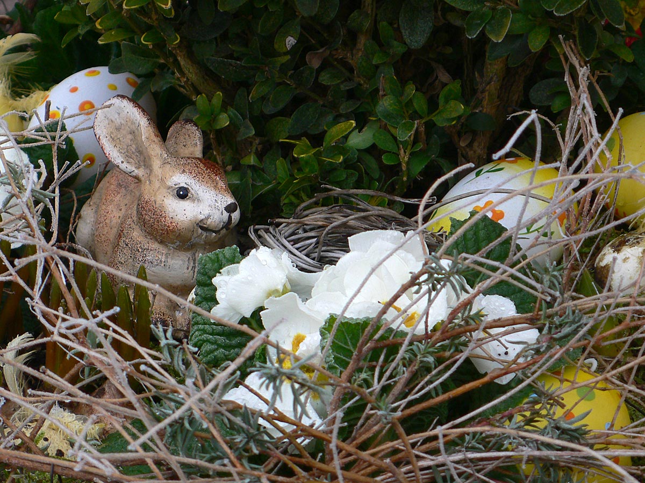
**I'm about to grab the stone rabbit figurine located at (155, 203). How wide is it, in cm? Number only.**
6.9

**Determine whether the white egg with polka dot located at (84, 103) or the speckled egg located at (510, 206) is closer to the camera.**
speckled egg

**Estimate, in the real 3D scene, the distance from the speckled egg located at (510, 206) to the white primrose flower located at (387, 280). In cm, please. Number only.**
11.8

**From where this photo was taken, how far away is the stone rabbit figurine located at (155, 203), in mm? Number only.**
429

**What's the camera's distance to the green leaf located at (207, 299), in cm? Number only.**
36.3

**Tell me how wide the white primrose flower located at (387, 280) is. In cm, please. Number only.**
4.0

